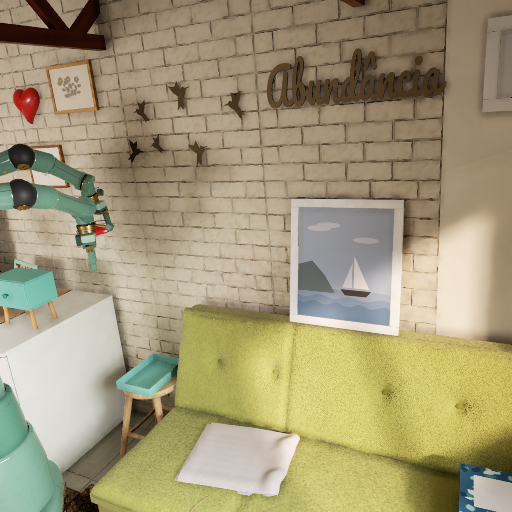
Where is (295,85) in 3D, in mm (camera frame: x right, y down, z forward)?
(151, -651, 1812)

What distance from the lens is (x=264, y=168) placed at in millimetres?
1989

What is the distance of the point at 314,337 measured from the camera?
1.92m

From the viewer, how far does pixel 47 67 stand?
2312mm

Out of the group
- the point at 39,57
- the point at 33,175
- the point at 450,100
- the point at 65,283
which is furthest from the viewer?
the point at 65,283

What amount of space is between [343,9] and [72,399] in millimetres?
2141

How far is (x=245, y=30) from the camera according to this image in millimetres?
1843

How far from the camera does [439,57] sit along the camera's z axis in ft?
5.18

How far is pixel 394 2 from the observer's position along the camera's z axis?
1588 mm

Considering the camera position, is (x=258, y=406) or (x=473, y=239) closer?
(x=473, y=239)

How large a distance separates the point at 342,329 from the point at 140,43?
58.90 inches

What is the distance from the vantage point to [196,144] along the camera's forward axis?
208.6cm

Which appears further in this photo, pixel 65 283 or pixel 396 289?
pixel 65 283

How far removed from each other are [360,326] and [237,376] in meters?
0.58

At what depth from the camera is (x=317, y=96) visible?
5.866ft

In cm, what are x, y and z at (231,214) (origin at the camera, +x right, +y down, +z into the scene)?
(-11.0, -18.6, 212.9)

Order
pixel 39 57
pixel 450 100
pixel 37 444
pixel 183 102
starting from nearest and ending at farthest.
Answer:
pixel 450 100
pixel 37 444
pixel 183 102
pixel 39 57

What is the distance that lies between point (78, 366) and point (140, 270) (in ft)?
1.89

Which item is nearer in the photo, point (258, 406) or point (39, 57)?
point (258, 406)

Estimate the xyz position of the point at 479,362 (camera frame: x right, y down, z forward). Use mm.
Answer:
(778, 371, 1653)

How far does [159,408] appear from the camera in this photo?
7.264ft

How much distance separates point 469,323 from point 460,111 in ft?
2.56

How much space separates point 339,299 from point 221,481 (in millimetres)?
812
